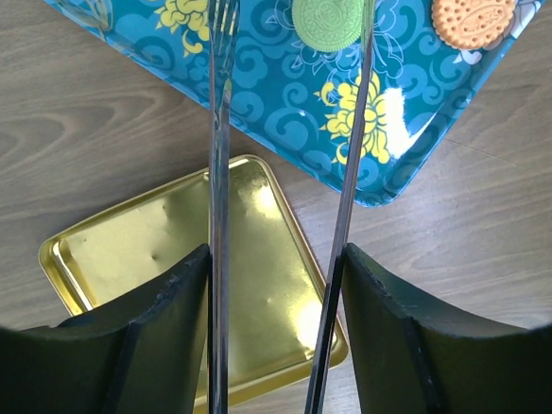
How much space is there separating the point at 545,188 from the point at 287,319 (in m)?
0.210

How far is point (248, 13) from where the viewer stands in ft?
0.737

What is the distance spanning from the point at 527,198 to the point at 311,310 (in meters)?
0.177

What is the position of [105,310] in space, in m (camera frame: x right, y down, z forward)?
(-0.039, 0.024, 0.084)

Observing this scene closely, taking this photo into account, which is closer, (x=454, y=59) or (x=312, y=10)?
(x=312, y=10)

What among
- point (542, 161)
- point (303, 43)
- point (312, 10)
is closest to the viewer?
point (312, 10)

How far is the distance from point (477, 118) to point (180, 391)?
0.803 ft

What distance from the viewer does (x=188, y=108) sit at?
0.796 ft

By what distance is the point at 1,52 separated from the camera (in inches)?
9.16

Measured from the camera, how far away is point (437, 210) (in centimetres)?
26.2

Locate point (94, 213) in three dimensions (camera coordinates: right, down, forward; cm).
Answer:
(-12.7, 0.4, 26.0)

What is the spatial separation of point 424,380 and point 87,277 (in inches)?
10.42

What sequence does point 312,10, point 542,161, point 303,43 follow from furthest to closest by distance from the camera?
1. point 542,161
2. point 303,43
3. point 312,10

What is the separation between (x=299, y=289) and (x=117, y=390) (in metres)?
0.218

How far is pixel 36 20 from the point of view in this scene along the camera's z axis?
0.749ft

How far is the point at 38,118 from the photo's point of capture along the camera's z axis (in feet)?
0.797

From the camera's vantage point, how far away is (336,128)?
243 mm

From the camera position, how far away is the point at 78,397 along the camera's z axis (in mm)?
56

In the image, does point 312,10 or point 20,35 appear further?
point 20,35

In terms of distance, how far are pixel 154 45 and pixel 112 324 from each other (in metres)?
0.204

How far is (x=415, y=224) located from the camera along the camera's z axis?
0.264m

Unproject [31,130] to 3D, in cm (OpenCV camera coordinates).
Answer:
(-16.2, -5.1, 24.5)

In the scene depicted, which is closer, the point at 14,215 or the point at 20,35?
the point at 20,35
